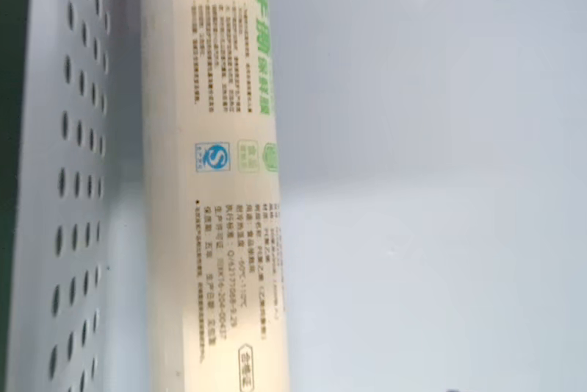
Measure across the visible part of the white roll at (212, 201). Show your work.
Actual size ~ 4.3 cm
Opposite edges: (147, 204), (279, 199)
Apparent size = sqrt((279 - 147)**2 + (204 - 199)**2) = 132 px
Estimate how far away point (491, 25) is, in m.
0.22
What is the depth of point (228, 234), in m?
0.15
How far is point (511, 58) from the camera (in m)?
0.21
